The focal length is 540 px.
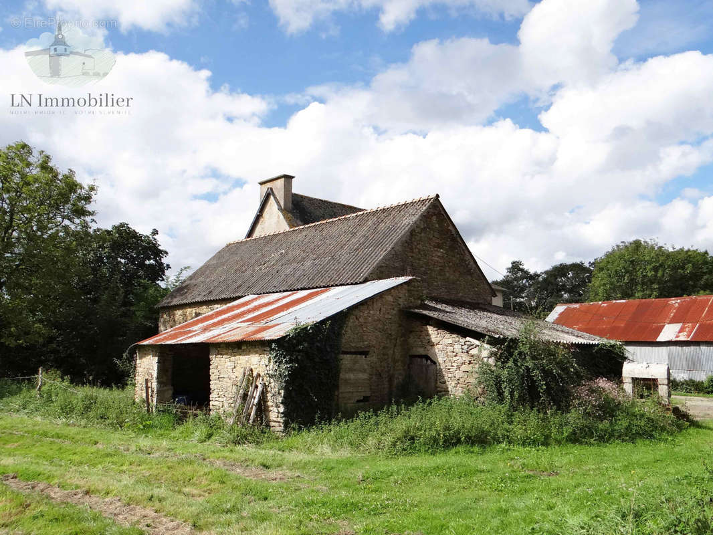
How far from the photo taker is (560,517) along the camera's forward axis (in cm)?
609

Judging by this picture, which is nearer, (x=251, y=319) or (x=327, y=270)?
(x=251, y=319)

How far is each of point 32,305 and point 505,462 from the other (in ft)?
77.1

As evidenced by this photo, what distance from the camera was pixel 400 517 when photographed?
6641 mm

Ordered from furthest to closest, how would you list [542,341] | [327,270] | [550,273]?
[550,273], [327,270], [542,341]

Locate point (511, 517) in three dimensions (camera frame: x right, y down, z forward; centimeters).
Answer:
(186, 301, 646)

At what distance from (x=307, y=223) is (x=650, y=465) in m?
22.6

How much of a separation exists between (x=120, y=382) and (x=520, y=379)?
68.3 feet

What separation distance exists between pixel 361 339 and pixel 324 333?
1.51m

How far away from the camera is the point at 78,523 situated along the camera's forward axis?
6.49m

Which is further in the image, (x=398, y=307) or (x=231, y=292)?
(x=231, y=292)

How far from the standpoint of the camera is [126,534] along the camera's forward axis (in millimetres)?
6141

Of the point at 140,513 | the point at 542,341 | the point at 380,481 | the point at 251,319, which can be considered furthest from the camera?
the point at 251,319

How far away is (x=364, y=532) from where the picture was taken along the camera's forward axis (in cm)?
620

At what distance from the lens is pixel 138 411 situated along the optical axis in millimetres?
15023

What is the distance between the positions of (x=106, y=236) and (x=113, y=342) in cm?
594

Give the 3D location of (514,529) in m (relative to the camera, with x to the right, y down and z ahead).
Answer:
(1.77, 2.94, 6.04)

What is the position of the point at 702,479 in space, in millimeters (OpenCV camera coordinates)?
(4341, 2655, 6738)

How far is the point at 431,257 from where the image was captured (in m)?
20.1

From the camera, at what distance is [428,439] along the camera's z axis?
10.5 meters

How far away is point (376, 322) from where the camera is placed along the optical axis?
14.8 m

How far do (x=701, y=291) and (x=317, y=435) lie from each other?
4514cm

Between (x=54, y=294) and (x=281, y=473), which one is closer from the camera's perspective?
(x=281, y=473)
